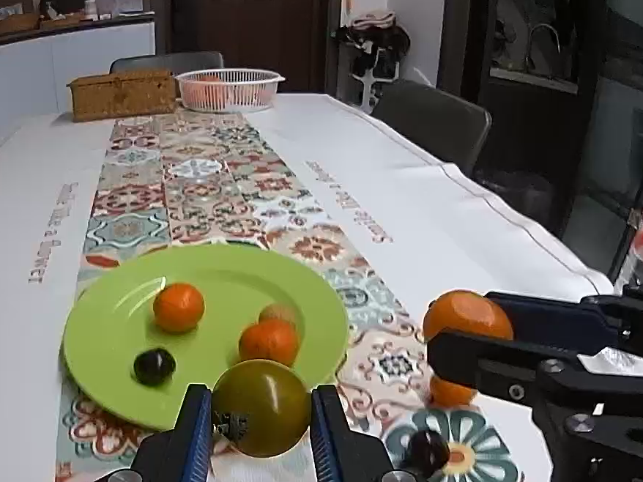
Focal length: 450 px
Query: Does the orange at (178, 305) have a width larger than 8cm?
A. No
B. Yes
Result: A.
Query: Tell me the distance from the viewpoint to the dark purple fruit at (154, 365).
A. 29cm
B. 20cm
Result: A.
